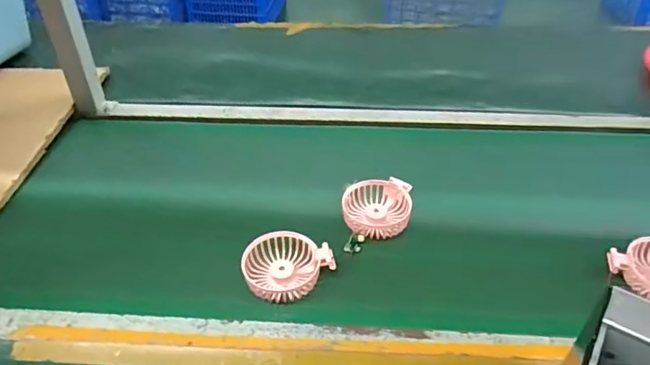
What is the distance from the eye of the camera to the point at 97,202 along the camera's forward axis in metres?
0.73

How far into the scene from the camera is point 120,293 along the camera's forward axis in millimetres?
696

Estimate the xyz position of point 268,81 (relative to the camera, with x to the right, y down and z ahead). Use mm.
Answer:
(-108, -190, 959)

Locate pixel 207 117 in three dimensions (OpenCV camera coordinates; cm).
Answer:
(-19.9, -11.0, 86.2)

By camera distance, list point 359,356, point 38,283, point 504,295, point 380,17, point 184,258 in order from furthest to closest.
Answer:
point 380,17, point 184,258, point 38,283, point 504,295, point 359,356

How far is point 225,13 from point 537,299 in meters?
2.36

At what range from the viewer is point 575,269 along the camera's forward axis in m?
0.58

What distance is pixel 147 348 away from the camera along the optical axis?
1.727ft

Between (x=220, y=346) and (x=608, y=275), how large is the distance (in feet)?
1.41

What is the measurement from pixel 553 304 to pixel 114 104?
2.492 ft

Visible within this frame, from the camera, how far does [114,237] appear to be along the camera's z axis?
28.08 inches

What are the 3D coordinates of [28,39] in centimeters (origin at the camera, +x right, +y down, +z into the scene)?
(-63.0, -30.5, 107.8)

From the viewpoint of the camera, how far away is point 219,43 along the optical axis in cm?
112.0

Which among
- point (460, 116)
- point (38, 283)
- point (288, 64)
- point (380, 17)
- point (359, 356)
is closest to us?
point (359, 356)

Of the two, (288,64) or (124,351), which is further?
(288,64)

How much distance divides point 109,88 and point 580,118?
825 millimetres

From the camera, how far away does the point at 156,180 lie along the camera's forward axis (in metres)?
0.77

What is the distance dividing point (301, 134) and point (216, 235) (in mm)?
203

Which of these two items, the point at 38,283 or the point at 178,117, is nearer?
the point at 38,283

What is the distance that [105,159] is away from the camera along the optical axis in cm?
78.1

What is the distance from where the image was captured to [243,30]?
1.15 m

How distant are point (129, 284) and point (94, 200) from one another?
133 millimetres
